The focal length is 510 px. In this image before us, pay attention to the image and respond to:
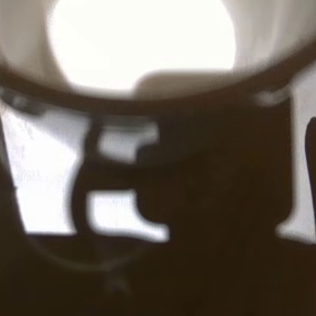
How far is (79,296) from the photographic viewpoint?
14.9 centimetres

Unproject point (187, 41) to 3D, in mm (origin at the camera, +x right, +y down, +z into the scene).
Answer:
(7, -32, 139)

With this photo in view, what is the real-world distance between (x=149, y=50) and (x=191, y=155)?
35mm

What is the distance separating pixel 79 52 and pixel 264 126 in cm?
6.1

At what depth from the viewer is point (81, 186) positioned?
6.01 inches

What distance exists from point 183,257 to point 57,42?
7.3cm

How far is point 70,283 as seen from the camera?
5.89 inches

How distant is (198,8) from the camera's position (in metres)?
0.14

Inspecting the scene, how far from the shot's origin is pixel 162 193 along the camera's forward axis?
155mm

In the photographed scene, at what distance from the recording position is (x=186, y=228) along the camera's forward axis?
0.15 m

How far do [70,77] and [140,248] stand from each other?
0.06 m

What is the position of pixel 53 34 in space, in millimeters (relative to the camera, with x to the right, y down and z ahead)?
(-30, -35, 140)

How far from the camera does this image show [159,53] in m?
0.14

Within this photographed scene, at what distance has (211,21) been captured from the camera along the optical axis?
0.455ft

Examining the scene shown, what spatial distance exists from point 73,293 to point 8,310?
0.02m

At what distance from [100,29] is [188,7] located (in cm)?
2.5

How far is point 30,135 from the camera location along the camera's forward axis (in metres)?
0.15

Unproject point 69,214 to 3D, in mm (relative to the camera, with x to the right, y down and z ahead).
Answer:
(-27, 17, 151)
